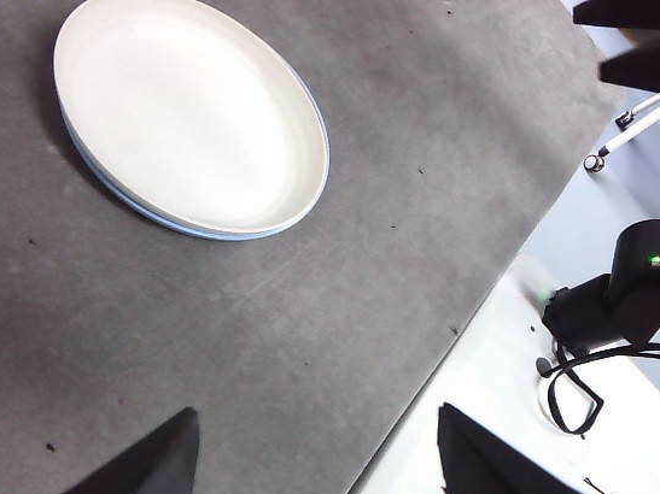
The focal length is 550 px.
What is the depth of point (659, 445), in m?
0.551
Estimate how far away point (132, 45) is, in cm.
41.1
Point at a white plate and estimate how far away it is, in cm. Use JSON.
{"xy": [192, 115], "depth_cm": 41.9}
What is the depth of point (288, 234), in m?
0.427
